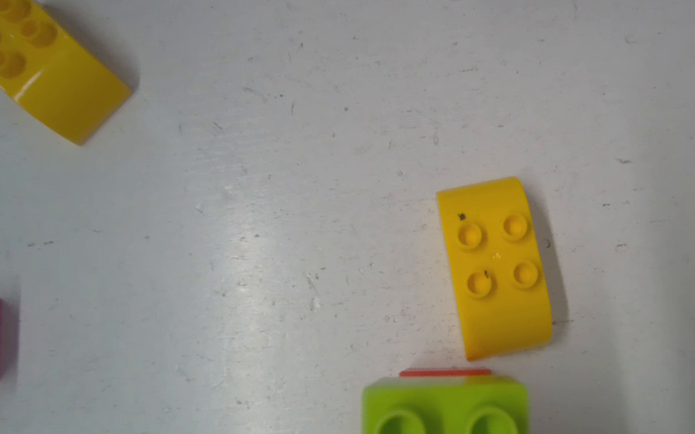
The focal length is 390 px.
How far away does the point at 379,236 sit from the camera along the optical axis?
0.16 m

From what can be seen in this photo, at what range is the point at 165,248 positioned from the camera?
0.569 ft

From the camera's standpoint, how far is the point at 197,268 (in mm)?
169

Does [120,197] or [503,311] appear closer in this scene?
[503,311]

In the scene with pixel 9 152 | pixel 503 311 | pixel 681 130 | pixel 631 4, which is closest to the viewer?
pixel 503 311

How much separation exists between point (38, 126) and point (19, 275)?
6.1 cm

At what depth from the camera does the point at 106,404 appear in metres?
0.16

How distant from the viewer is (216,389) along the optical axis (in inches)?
6.04

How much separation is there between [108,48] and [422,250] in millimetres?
164

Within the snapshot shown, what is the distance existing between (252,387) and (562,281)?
0.13 metres

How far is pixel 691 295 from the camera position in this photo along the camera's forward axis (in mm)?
131

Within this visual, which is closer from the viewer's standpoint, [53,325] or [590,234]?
[590,234]

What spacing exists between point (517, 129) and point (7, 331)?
219 millimetres

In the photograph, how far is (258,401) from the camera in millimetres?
149

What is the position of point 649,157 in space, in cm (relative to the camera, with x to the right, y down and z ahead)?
(12.7, -2.4, 14.9)

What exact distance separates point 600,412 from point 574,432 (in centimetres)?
1.2

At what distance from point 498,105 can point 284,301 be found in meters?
0.12

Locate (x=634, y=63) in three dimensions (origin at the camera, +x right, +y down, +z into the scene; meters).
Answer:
(0.126, -0.063, 0.162)

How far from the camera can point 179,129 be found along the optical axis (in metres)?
0.19

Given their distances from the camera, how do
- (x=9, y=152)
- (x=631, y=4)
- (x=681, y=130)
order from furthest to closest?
1. (x=9, y=152)
2. (x=631, y=4)
3. (x=681, y=130)

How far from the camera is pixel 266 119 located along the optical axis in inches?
7.19

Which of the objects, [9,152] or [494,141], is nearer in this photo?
[494,141]

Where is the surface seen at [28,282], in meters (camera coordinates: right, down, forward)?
(-0.125, 0.027, 0.179)
